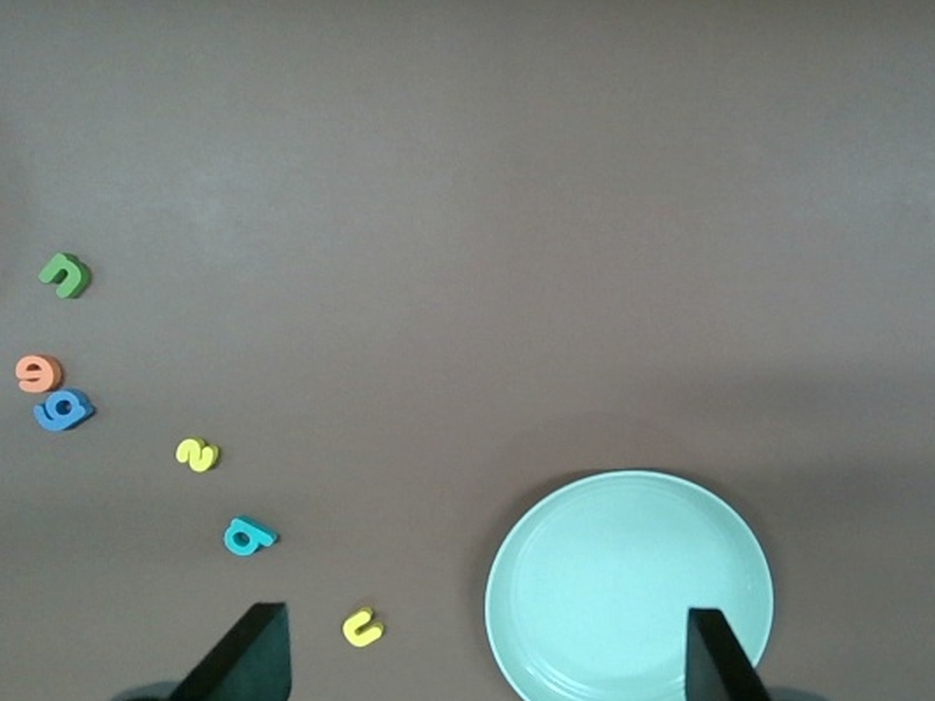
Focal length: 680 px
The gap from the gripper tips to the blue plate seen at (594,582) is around 33.6cm.
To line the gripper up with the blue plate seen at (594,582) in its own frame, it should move 5.4cm to the right and 12.4cm down.
